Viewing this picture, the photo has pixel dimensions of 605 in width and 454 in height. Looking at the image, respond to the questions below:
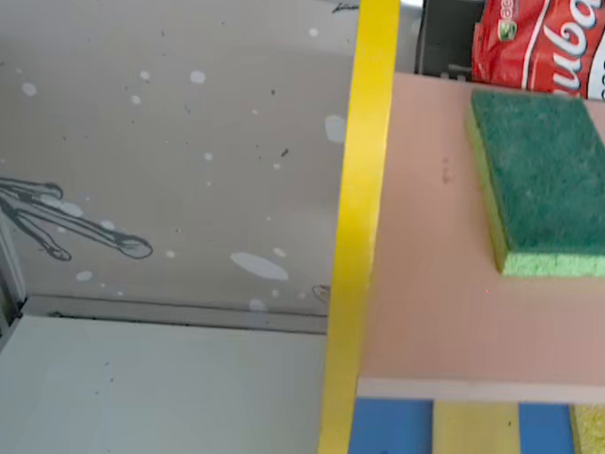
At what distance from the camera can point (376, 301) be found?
9.96 inches

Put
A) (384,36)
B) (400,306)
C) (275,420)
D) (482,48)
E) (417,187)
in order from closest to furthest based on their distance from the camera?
(384,36), (400,306), (417,187), (482,48), (275,420)

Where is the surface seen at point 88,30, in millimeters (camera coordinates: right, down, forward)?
(-174, -163, 588)

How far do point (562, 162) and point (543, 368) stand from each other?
10.5 centimetres

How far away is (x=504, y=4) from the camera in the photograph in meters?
0.408

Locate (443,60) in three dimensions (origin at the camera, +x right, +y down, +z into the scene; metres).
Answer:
(0.104, -0.116, 0.431)

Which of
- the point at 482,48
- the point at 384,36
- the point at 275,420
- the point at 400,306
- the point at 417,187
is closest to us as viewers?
the point at 384,36

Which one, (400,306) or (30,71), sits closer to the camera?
(400,306)

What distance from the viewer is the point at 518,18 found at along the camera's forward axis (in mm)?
405

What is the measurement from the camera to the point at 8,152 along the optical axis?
27.40 inches

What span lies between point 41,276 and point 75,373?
0.131 meters

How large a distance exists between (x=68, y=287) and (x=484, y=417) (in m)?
0.518

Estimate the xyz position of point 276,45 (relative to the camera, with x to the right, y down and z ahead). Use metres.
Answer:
(-0.020, -0.155, 0.565)

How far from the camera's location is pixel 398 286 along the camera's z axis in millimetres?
258

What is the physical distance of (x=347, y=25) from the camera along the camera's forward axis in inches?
21.23

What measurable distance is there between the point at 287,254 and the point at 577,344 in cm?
51.6

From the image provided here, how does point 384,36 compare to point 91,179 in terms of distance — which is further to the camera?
point 91,179

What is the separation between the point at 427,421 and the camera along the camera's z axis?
0.507 m

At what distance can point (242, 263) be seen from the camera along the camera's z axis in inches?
29.68

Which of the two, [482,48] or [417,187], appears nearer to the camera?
[417,187]

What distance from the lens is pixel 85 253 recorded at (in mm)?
772

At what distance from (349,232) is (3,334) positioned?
0.709 meters

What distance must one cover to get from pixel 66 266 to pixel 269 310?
0.722 feet
